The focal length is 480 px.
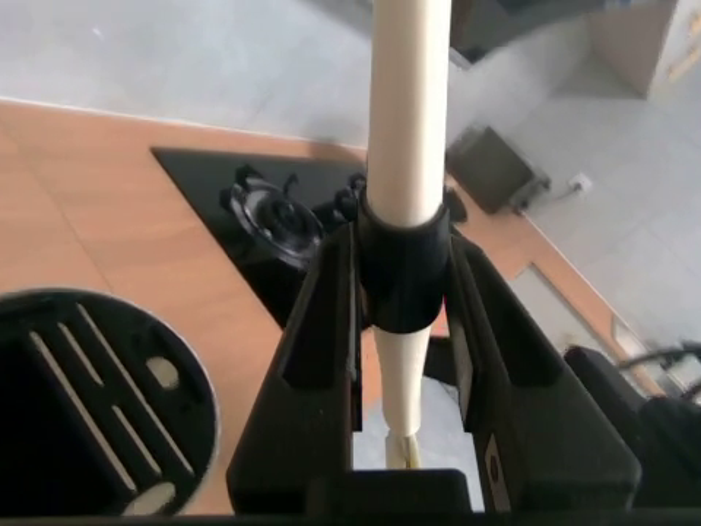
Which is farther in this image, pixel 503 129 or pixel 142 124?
pixel 503 129

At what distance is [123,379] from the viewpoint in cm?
23.6

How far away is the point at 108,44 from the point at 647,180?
1.958 m

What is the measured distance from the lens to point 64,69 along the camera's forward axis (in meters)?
0.667

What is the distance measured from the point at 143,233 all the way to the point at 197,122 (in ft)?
1.239

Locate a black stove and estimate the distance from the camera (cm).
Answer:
(272, 219), 80.6 cm

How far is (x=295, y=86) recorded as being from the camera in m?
1.021

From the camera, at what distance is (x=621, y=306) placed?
77.65 inches

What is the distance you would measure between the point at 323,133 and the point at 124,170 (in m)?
0.636

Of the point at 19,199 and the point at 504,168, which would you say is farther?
the point at 504,168

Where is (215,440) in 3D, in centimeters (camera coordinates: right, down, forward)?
(-7.0, 9.2, 24.7)

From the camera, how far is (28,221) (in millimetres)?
504

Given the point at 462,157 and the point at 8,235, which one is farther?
the point at 462,157

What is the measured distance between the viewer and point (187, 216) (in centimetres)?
68.3

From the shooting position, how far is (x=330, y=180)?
1.106 m

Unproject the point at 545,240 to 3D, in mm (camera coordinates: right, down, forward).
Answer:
(861, -100, 2067)

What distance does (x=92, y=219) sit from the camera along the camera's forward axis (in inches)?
22.28

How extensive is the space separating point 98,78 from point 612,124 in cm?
190.1
